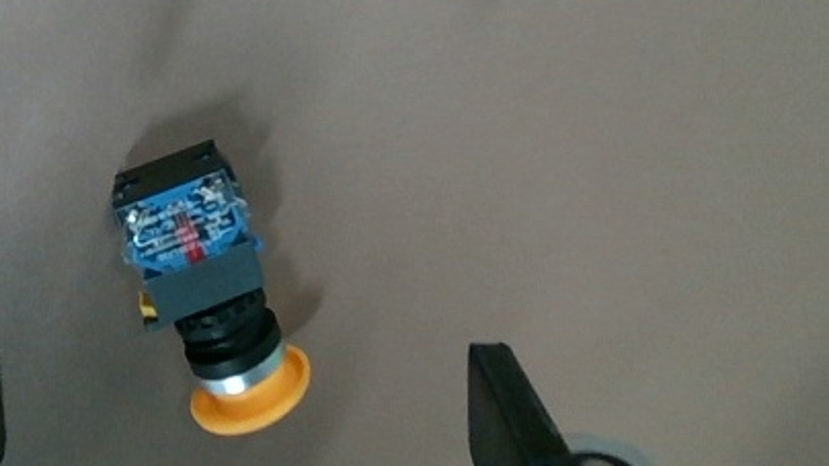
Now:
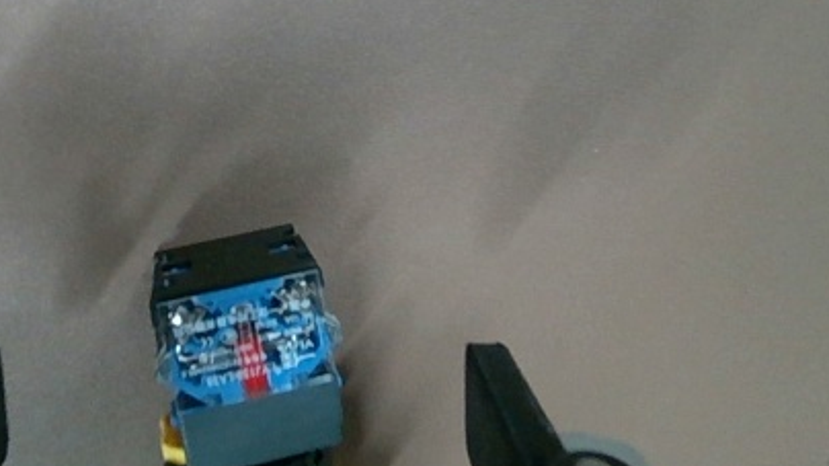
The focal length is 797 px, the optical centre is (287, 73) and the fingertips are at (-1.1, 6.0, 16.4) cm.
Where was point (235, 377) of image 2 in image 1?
[178, 252]
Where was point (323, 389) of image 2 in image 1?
[244, 251]
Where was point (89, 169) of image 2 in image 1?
[55, 127]
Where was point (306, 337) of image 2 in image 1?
[225, 217]
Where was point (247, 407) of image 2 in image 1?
[192, 271]
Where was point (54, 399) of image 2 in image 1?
[63, 289]
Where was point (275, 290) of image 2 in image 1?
[197, 188]
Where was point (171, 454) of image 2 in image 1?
[146, 311]
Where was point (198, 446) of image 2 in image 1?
[162, 303]
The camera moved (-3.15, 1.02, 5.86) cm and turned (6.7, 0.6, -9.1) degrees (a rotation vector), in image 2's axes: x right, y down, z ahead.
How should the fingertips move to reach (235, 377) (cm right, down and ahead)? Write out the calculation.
Match in image 1: (178, 252)
Lens distortion: small
Without the rotation = (178, 252) rotated by (-6.7, -0.6, 9.1) degrees = (130, 332)
Disparity in x = 130 - 235 = -105 px
Pixels from centre = 130 - 287 = -157 px
Depth = (focal length * move right - pixels from centre * move ahead) / disparity = (797 * (-3.15) - (-157) * 5.86) / (-105) = (-2510.55 - (-920.02)) / (-105) = -1590.53 / (-105) = 15.1 cm
Right of the camera = (x - centre x) * depth / focal length = (235 - 287) * 15.1 / 797 = -1.0 cm
Down from the camera = (y - centre y) * depth / focal length = (377 - 73) * 15.1 / 797 = 5.8 cm
From the fingertips = (right, down, depth) - fingertips = (-1.0, 5.8, 15.1) - (-1.1, 6.0, 16.4) = (0.1, -0.2, -1.3) cm
Between the fingers? yes
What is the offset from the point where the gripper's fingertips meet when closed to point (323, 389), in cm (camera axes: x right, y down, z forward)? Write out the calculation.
Match in image 1: (244, 251)
Lens distortion: small
Without the rotation = (244, 251) rotated by (-6.7, -0.6, 9.1) degrees = (198, 342)
Disparity in x = 198 - 323 = -125 px
Pixels from centre = 198 - 287 = -89 px
Depth = (focal length * move right - pixels from centre * move ahead) / disparity = (797 * (-3.15) - (-89) * 5.86) / (-125) = (-2510.55 - (-521.54)) / (-125) = -1989.01 / (-125) = 15.9 cm
Right of the camera = (x - centre x) * depth / focal length = (323 - 287) * 15.9 / 797 = 0.7 cm
Down from the camera = (y - centre y) * depth / focal length = (389 - 73) * 15.9 / 797 = 6.3 cm
From the fingertips = (right, down, depth) - fingertips = (0.7, 6.3, 15.9) - (-1.1, 6.0, 16.4) = (1.8, 0.3, -0.5) cm
Between the fingers? yes
